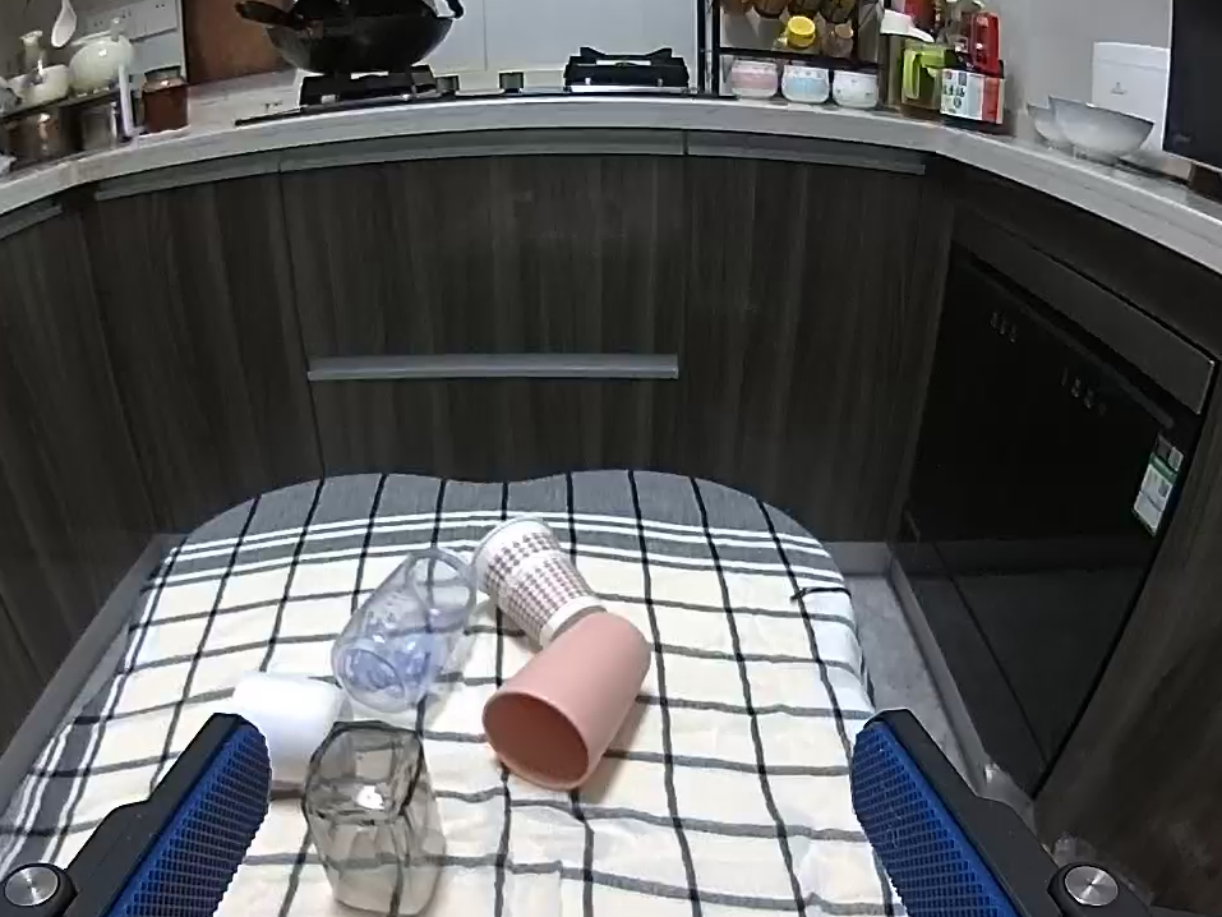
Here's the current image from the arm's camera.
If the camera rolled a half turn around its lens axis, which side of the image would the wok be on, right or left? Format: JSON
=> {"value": "right"}
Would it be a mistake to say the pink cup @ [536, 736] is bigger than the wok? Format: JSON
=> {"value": "yes"}
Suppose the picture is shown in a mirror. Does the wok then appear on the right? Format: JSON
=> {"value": "yes"}
